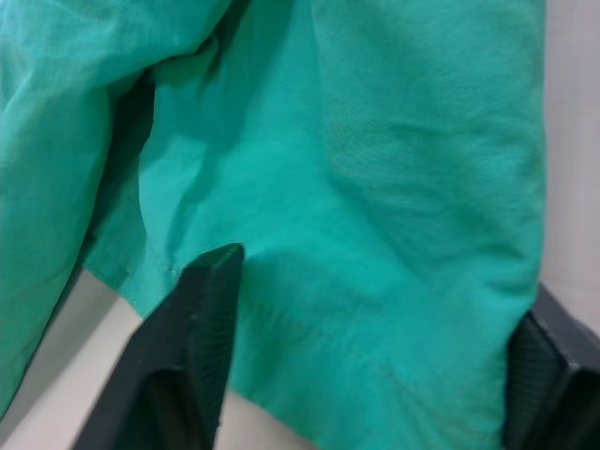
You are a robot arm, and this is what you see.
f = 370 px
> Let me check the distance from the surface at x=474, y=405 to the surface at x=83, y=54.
0.132 m
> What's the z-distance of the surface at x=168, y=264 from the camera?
0.115 m
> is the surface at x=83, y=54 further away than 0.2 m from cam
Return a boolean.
False
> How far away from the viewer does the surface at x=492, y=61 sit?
0.066 m
